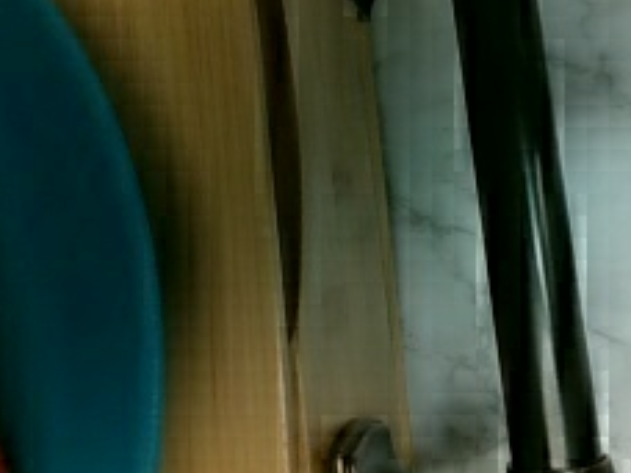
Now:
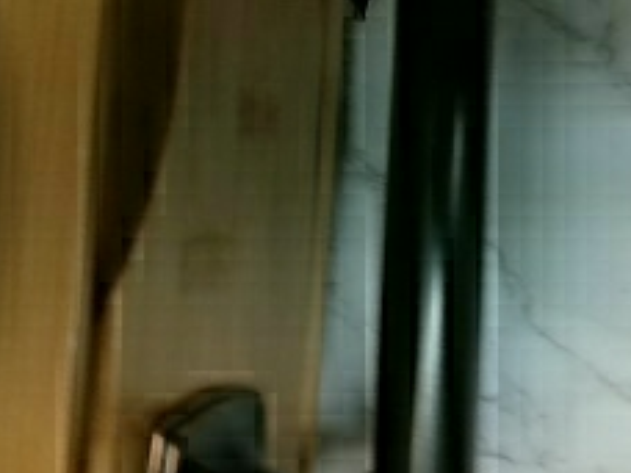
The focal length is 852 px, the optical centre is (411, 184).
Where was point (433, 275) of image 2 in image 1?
[539, 279]
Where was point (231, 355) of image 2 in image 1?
[358, 390]
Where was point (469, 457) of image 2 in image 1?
[595, 435]
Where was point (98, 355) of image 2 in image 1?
[295, 396]
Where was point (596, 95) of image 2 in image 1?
[603, 117]
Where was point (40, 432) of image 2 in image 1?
[266, 467]
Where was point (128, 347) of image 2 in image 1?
[307, 388]
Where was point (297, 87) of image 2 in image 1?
[357, 151]
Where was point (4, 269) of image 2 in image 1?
[209, 337]
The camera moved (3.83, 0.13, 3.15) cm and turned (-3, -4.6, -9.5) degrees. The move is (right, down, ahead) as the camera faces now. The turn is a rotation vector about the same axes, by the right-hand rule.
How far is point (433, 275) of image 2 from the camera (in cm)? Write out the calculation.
Match in image 1: (539, 279)
Lens distortion: small
With the camera's turn undone = (539, 279) rotated by (3, 4.6, 9.5) degrees = (595, 261)
Disparity in x = 595 - 433 = 162 px
Pixels from centre = 595 - 411 = 184 px
Depth = (focal length * move right - pixels from centre * move ahead) / disparity = (852 * 3.83 - 184 * 3.15) / 162 = (3263.16 - 579.6) / 162 = 2683.56 / 162 = 16.6 cm
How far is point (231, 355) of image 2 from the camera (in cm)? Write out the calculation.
Match in image 1: (358, 390)
Lens distortion: small
With the camera's turn undone = (358, 390) rotated by (3, 4.6, 9.5) degrees = (397, 337)
Disparity in x = 397 - 231 = 166 px
Pixels from centre = 397 - 411 = -14 px
Depth = (focal length * move right - pixels from centre * move ahead) / disparity = (852 * 3.83 - (-14) * 3.15) / 166 = (3263.16 - (-44.1)) / 166 = 3307.26 / 166 = 19.9 cm
